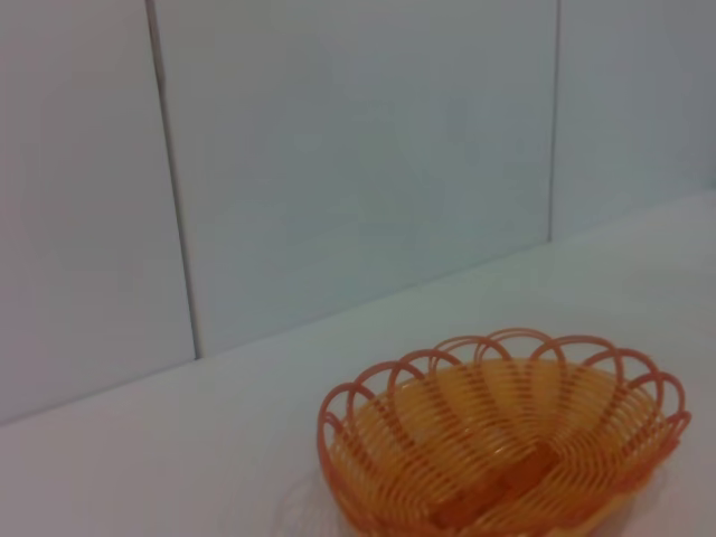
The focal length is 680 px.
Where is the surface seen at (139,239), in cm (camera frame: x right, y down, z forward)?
(-12.9, -1.9, 41.9)

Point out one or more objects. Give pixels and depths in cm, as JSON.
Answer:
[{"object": "white tiled wall", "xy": [337, 168], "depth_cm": 49.8}]

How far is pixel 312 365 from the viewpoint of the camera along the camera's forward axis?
45.4 cm

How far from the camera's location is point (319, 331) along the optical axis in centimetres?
50.6

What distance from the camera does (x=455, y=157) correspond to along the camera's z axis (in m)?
0.575

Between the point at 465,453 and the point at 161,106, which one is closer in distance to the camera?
the point at 465,453

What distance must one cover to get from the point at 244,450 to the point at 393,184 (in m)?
0.256

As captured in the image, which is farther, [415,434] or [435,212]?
[435,212]

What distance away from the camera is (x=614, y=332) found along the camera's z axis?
47.8 centimetres

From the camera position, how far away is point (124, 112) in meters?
0.392

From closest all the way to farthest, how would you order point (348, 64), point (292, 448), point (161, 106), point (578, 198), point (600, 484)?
1. point (600, 484)
2. point (292, 448)
3. point (161, 106)
4. point (348, 64)
5. point (578, 198)

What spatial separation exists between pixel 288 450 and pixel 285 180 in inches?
7.64

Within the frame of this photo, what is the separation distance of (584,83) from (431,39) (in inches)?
8.39

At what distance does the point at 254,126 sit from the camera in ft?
1.464

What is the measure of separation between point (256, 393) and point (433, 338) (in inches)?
5.37

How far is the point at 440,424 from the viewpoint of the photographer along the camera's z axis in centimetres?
34.0

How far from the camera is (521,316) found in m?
0.515

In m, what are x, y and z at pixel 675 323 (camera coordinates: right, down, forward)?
(0.230, 0.037, 0.488)
